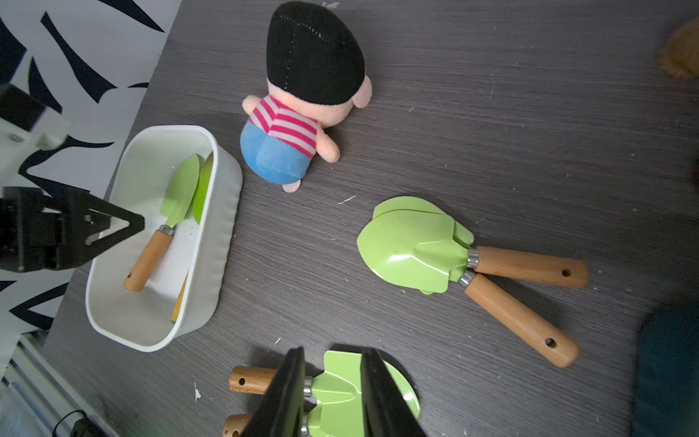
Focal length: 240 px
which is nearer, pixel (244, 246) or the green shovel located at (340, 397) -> green shovel located at (340, 397)
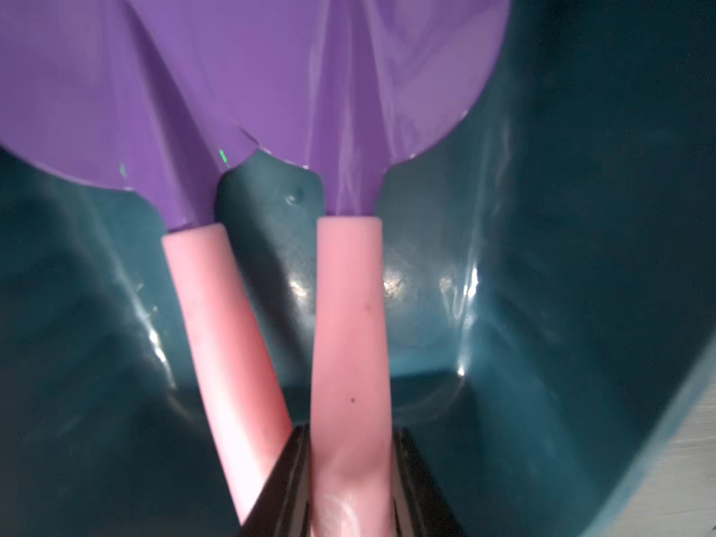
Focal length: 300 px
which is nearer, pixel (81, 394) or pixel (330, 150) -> pixel (330, 150)
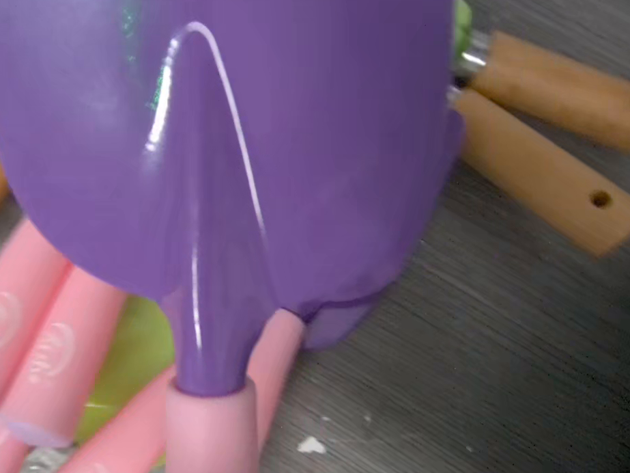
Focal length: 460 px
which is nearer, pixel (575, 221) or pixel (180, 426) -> pixel (180, 426)
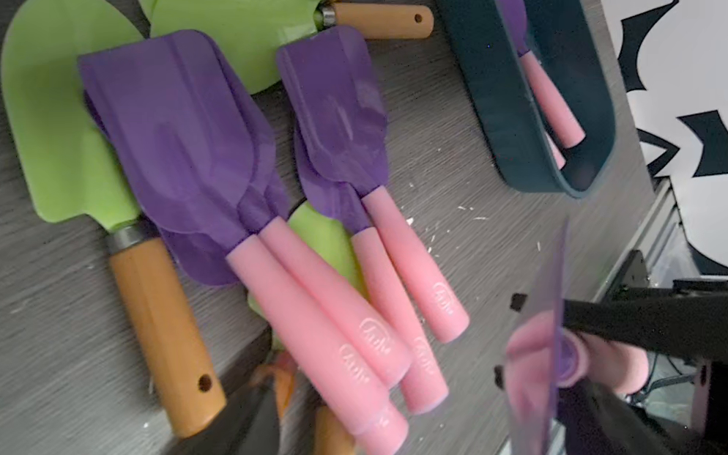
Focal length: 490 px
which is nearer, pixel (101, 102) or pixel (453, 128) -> pixel (101, 102)
